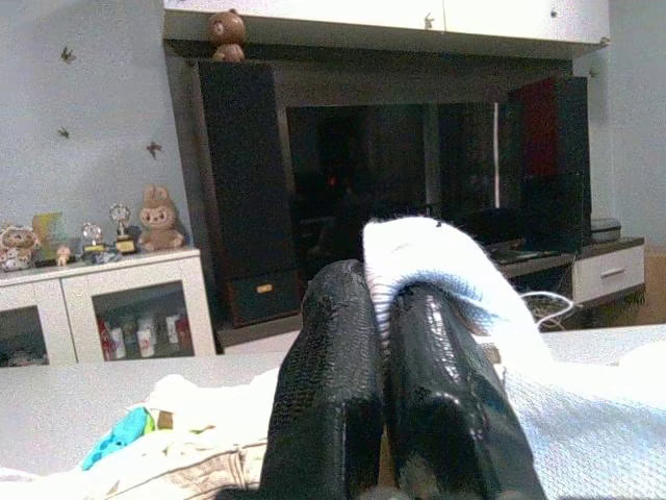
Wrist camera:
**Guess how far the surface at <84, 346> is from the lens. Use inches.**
I'd estimate 47.7 in.

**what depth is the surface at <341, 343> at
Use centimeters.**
Its depth is about 6.7 cm.

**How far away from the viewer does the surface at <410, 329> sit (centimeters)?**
About 7.0 cm from the camera.

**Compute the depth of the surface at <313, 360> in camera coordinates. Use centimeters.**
It's 6.6 cm away.

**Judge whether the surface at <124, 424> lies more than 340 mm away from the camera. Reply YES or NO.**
YES

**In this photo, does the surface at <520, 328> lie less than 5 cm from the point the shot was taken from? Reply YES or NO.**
NO

